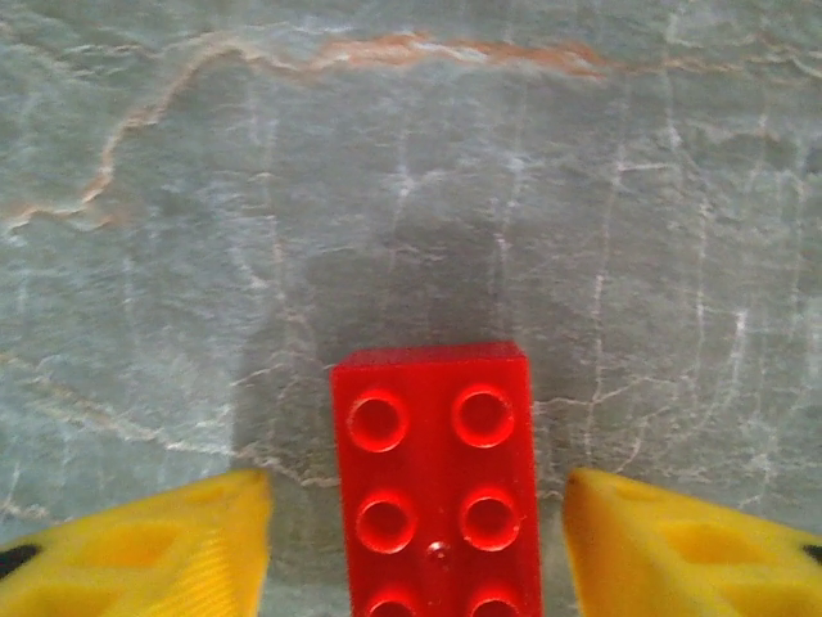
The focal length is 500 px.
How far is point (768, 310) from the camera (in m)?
0.092
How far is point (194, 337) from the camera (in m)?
0.101
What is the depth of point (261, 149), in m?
0.098
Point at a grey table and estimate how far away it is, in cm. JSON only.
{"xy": [411, 156], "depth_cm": 9.5}
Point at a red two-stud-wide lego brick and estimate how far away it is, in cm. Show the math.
Location: (434, 476)
Edges: (340, 487), (535, 478)
Size in pixels = sqrt((535 - 340)^2 + (487 - 478)^2) = 195 px
True size ≈ 3.1 cm
Depth = focal length * true size / size in pixels = 500 * 3.1 / 195 = 7.9 cm
